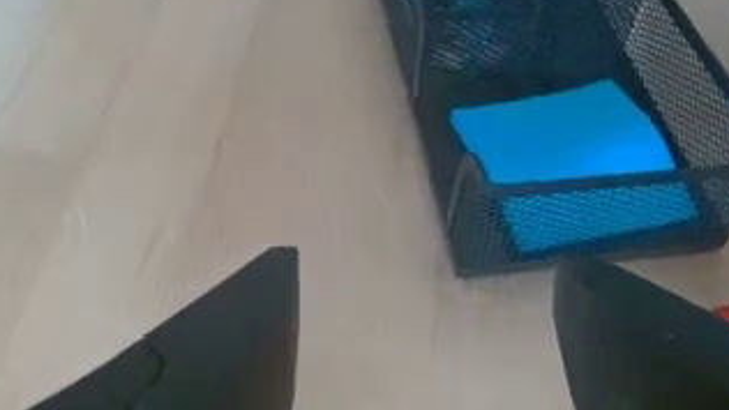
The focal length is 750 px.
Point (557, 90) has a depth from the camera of 13.0 inches.
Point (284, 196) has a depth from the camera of 11.6 inches.
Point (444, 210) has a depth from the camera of 11.4 inches.
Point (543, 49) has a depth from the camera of 13.5 inches.
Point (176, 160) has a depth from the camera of 11.9 inches.
